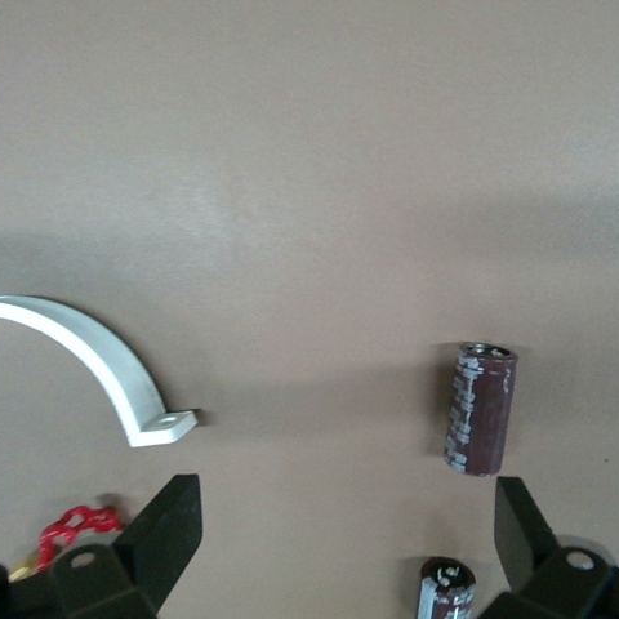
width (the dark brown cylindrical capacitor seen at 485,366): 27 mm
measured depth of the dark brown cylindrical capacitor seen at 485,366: 237 mm
